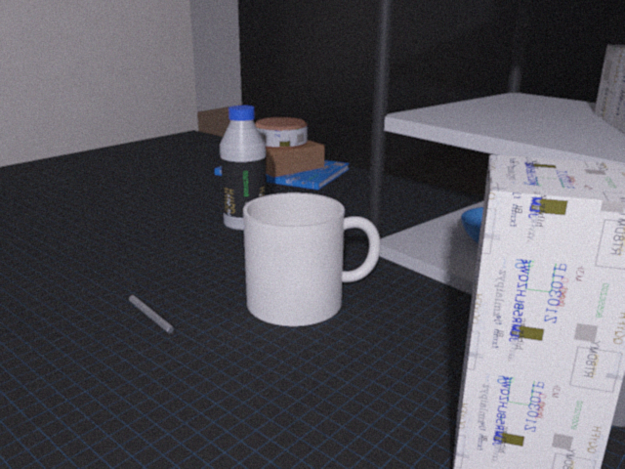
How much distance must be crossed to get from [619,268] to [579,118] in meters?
0.376

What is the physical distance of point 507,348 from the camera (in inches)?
11.46

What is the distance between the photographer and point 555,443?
303 millimetres

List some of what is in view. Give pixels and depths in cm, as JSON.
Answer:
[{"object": "mug", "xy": [299, 257], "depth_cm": 48.2}, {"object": "can", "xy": [282, 132], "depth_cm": 89.2}]

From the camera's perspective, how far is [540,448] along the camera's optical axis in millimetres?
307

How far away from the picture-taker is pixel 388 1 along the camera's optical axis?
0.547m

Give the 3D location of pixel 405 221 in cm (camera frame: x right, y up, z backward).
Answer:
(12.1, 1.7, -74.8)

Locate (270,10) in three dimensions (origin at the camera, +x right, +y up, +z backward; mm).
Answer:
(-90, 477, -1230)

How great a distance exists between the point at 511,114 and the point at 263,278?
318 millimetres

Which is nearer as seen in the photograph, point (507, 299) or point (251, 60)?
point (507, 299)

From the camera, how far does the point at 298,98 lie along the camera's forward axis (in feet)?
4.089

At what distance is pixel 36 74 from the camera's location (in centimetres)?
98.2

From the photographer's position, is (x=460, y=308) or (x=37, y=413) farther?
(x=460, y=308)

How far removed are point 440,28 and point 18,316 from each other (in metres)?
0.796

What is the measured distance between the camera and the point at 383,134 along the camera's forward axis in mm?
596

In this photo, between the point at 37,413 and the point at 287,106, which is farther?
the point at 287,106

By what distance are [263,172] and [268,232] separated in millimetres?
240

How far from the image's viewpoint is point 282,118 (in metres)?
0.954
